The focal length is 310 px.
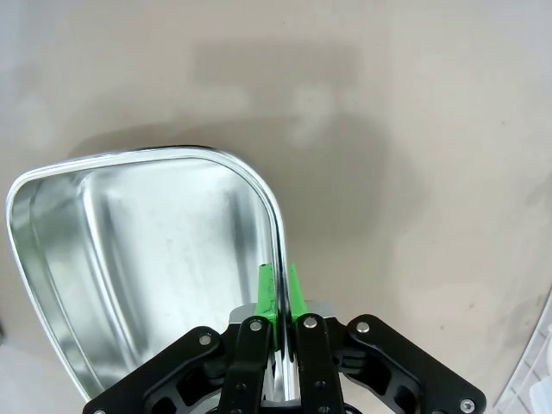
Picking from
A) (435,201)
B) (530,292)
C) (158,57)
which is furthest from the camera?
(530,292)

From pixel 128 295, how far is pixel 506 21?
286 millimetres

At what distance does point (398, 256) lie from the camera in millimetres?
172

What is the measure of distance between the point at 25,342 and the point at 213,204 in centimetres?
23.9

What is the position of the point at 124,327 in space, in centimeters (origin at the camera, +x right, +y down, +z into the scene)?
(-10.0, 7.4, 18.0)

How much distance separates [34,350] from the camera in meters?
0.206

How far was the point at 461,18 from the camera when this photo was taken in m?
0.126

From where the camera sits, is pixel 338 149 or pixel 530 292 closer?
pixel 338 149

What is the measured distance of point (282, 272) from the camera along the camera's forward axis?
0.130 m

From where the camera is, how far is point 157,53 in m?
0.135

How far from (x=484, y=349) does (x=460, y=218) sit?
133 millimetres

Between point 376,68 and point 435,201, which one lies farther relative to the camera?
point 435,201

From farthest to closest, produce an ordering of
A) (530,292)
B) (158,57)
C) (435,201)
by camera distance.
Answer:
(530,292), (435,201), (158,57)

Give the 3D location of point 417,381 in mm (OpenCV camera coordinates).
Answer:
(40, 47, 74)

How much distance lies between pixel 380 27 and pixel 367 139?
0.059 metres

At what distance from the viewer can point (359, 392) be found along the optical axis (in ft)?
0.688

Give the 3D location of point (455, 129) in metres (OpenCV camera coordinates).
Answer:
(0.098, -0.046, 0.147)

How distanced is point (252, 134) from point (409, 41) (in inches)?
3.72

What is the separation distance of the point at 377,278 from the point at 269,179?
8.6 centimetres

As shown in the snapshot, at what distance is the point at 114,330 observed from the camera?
0.593 ft

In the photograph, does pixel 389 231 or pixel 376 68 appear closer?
pixel 376 68

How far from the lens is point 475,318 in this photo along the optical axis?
19.0 centimetres

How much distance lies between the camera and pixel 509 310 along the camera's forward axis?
18.9 cm
